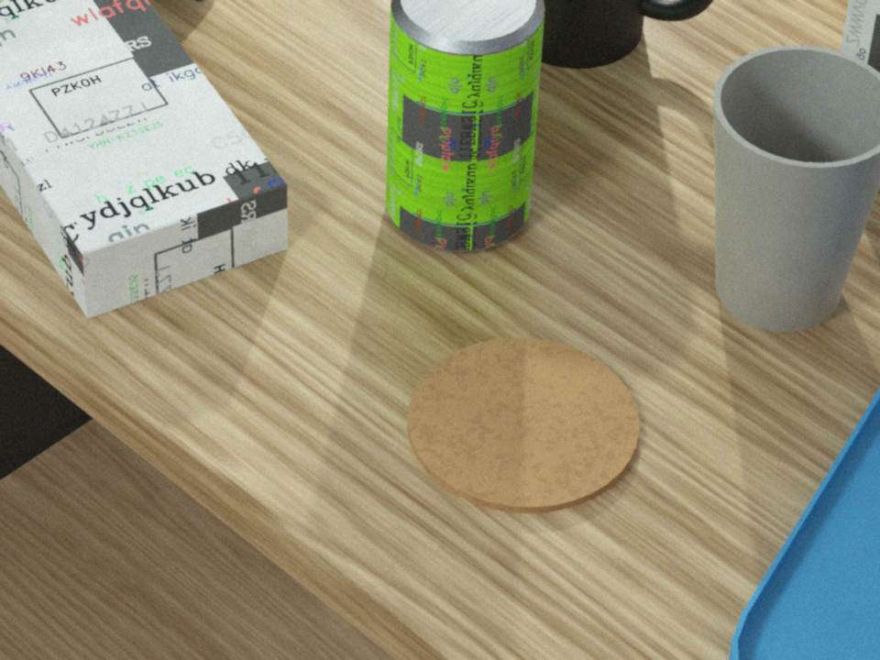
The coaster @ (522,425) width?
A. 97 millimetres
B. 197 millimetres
A
